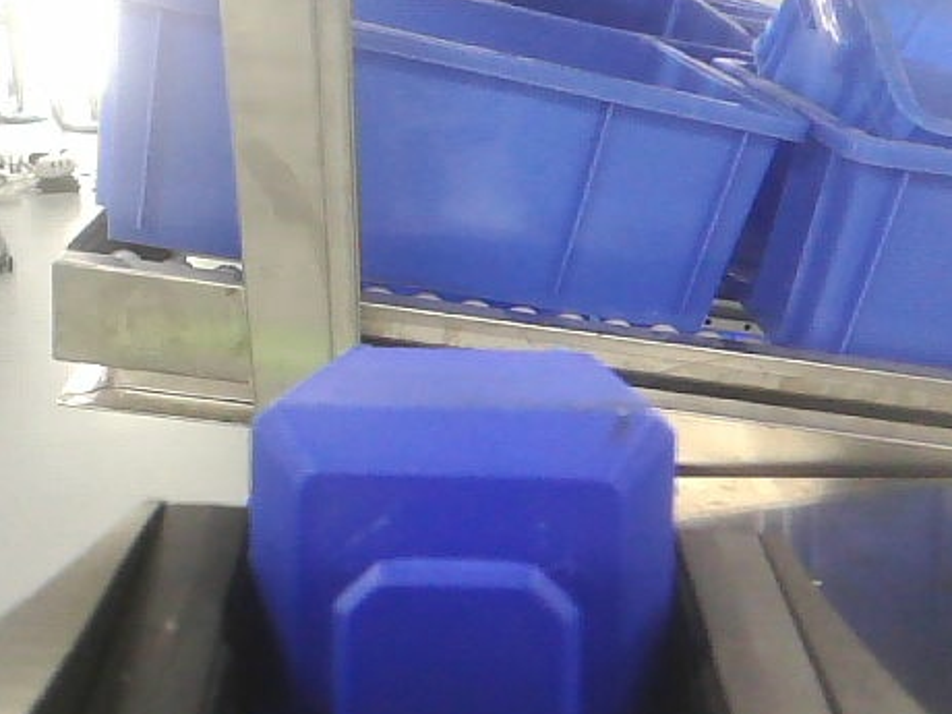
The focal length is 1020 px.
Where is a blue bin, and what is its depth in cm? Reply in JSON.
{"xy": [464, 508], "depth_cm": 8.8}
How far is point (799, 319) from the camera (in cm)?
69.9
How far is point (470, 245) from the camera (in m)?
0.692
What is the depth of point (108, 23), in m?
0.598
